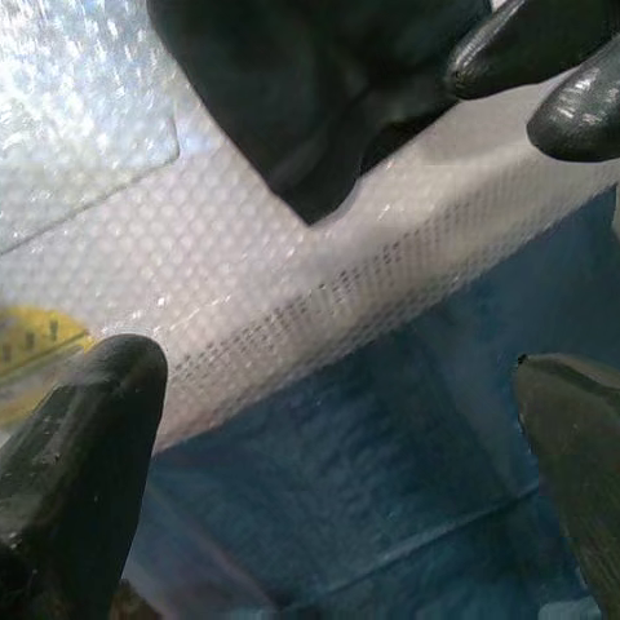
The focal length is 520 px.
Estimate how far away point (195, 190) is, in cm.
25.2
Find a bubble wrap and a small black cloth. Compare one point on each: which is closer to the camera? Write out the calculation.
Bubble wrap: at (185, 255), depth ~ 26.5 cm
Small black cloth: at (318, 87), depth ~ 22.7 cm
Comparison: 22.7 < 26.5
Closer: small black cloth
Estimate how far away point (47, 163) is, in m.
0.23
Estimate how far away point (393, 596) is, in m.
0.44
